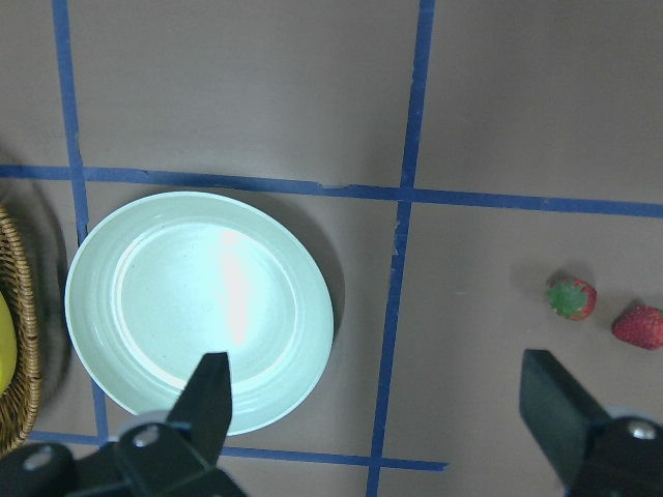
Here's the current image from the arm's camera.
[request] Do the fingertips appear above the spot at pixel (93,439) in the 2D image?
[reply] Yes.
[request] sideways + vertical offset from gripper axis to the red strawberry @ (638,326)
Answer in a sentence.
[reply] Aligning the claw with the red strawberry @ (638,326) in the gripper's frame takes 20.1 centimetres right and 5.8 centimetres down.
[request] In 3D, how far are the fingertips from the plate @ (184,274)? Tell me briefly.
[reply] Straight-line range from the fingertips to the plate @ (184,274): 24.2 centimetres.
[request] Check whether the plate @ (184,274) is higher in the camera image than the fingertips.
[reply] Yes.
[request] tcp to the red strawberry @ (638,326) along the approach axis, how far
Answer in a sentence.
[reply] Ignoring sideways offset, the red strawberry @ (638,326) is ahead of the fingertips along the gripper's axis by 18.8 centimetres.
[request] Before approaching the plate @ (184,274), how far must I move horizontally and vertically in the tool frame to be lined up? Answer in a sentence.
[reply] The in-plane displacement from the gripper axis to the plate @ (184,274) amounts to 13.2 centimetres left and 2.4 centimetres down.
